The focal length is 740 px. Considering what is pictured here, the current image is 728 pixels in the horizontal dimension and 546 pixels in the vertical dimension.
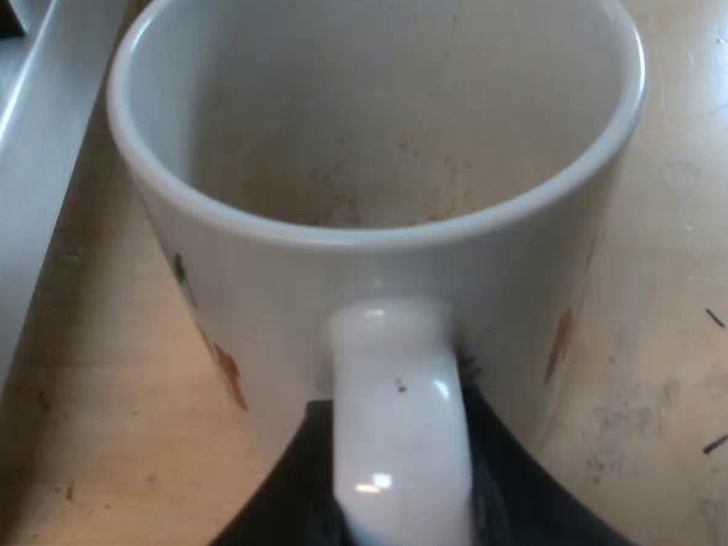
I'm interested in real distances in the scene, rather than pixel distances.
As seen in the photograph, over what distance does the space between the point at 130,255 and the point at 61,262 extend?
20mm

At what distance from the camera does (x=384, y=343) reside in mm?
96

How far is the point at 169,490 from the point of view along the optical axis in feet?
0.608

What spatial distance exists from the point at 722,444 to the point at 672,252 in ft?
0.191

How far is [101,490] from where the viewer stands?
18.6 centimetres

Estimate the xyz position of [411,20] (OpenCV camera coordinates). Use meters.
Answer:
(0.009, -0.050, 0.149)

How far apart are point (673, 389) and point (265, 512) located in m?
0.146

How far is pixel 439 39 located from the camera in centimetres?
15.1

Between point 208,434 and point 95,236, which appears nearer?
point 208,434

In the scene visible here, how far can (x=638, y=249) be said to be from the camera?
21.7 cm

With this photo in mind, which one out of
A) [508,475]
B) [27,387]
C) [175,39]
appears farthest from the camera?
[27,387]

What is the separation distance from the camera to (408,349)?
9.5 cm

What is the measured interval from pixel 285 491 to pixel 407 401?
0.060 feet

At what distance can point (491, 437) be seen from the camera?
89 mm

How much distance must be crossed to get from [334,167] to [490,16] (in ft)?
0.167

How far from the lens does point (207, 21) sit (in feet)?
0.438

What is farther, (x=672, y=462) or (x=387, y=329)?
(x=672, y=462)

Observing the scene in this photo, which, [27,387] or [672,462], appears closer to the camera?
[672,462]

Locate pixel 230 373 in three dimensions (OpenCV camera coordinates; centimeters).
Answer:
(-2.4, 1.8, 13.3)

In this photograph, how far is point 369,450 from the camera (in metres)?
0.084

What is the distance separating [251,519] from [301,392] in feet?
0.148

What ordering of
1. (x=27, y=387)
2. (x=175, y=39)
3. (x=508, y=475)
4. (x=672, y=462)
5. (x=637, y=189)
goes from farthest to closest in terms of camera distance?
(x=637, y=189)
(x=27, y=387)
(x=672, y=462)
(x=175, y=39)
(x=508, y=475)

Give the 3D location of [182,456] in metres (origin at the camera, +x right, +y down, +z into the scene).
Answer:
(-0.046, 0.046, 0.190)
